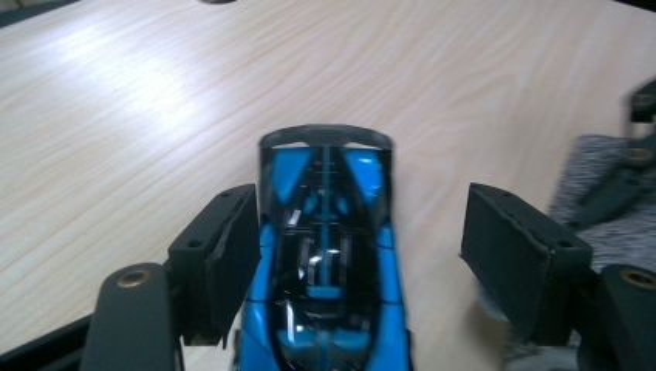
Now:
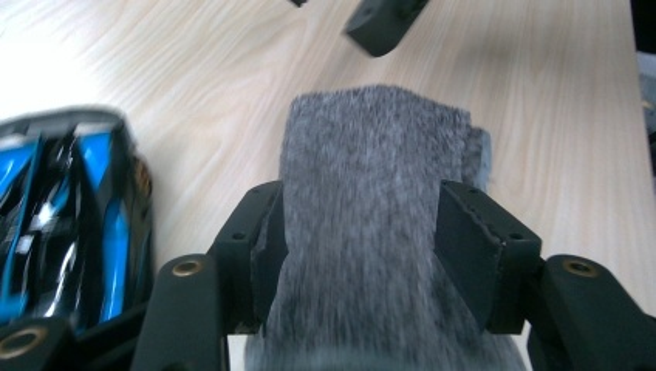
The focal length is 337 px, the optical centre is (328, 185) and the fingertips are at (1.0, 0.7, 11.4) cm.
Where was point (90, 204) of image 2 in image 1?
[365, 215]
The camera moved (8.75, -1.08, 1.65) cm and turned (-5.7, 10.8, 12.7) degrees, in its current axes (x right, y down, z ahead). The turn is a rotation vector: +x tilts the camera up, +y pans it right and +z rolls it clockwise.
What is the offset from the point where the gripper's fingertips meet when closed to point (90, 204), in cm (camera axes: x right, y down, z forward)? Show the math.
Same point in image 1: (365, 215)
Lens distortion: small
Without the rotation = (365, 215) rotated by (5.7, -10.8, -12.7) degrees = (304, 180)
Shift in x = 304 - 90 = 214 px
Pixels from centre = 304 - 328 = -24 px
Depth = (focal length × move right - pixels from centre × move ahead) / shift = (337 × 8.75 - (-24) × 1.65) / 214 = (2948.75 - (-39.6)) / 214 = 2988.35 / 214 = 14.0 cm
Right of the camera = (x - centre x) × depth / focal length = (90 - 328) × 14.0 / 337 = -9.9 cm
Down from the camera = (y - centre y) × depth / focal length = (204 - 185) × 14.0 / 337 = 0.8 cm
Offset = (right, down, depth) - fingertips = (-9.9, 0.8, 14.0) - (1.0, 0.7, 11.4) = (-10.9, 0.1, 2.6) cm
Between the fingers? no
